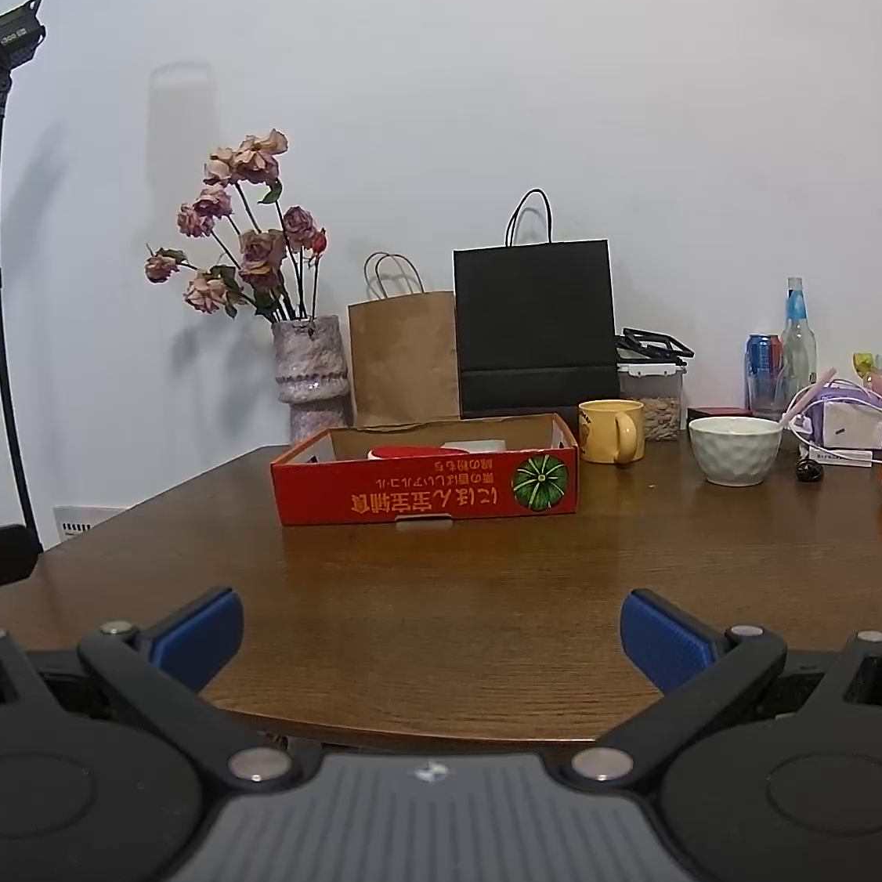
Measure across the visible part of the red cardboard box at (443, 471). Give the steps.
Actual size: about 32.4 cm
Edge pixels: (273, 483), (578, 462)
Size in pixels = sqrt((578 - 273)^2 + (483 - 462)^2) = 306 px
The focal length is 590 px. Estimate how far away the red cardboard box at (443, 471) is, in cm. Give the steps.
Depth = focal length * actual size / size in pixels = 590 * 32.4 / 306 = 62.5 cm
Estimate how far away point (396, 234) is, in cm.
101.7
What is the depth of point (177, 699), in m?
0.07
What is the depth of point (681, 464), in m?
0.74
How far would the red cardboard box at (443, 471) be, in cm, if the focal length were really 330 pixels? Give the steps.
Depth = focal length * actual size / size in pixels = 330 * 32.4 / 306 = 34.9 cm
